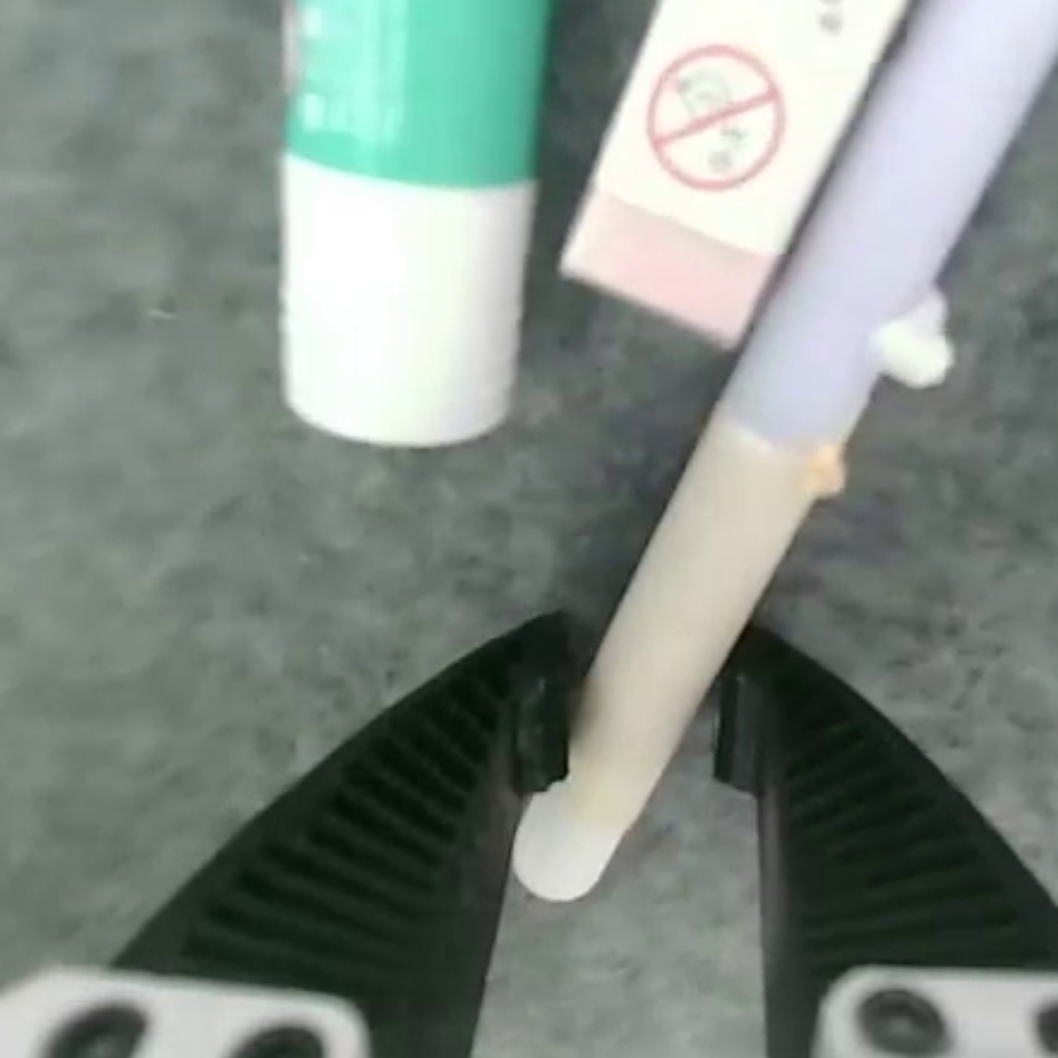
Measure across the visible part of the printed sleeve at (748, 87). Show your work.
Real size ≈ 1.6 cm
Endpoints: (645, 35), (840, 134)
Size in pixels = √((840 - 645)² + (134 - 35)²) = 219 px
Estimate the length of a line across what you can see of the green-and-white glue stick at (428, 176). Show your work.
Real size ≈ 2.0 cm
Endpoints: (280, 174), (532, 179)
Size in pixels = √((532 - 280)² + (179 - 174)²) = 252 px
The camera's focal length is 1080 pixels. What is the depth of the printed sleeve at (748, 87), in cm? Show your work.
Distance from the camera = focal length · real size / size in pixels = 1080 · 1.6 / 219 = 7.9 cm
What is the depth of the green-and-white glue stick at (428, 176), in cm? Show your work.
Distance from the camera = focal length · real size / size in pixels = 1080 · 2.0 / 252 = 8.6 cm
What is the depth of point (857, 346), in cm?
9.6
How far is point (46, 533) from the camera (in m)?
0.118
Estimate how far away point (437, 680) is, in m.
0.111
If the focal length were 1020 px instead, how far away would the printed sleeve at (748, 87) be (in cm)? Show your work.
Distance from the camera = focal length · real size / size in pixels = 1020 · 1.6 / 219 = 7.5 cm
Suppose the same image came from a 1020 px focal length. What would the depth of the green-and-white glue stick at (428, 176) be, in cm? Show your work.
Distance from the camera = focal length · real size / size in pixels = 1020 · 2.0 / 252 = 8.1 cm
